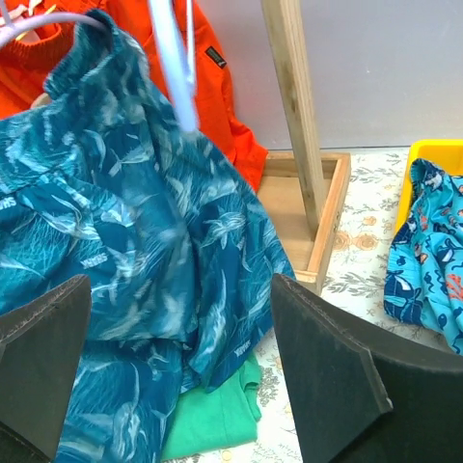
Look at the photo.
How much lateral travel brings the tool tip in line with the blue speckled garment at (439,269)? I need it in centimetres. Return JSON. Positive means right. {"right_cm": 28.3}
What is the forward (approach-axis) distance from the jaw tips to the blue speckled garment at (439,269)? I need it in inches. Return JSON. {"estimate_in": 6.2}
